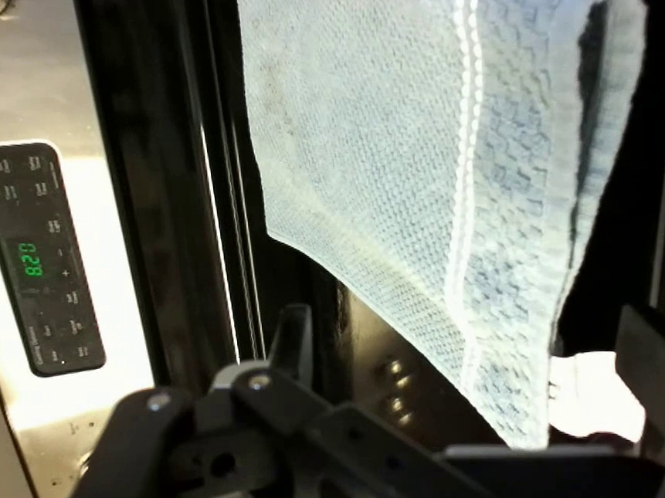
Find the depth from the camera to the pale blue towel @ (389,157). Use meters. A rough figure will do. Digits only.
0.30
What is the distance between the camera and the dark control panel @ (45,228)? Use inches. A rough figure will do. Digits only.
22
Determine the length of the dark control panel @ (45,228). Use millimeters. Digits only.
243
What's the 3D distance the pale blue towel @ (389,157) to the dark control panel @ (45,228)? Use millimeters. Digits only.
430
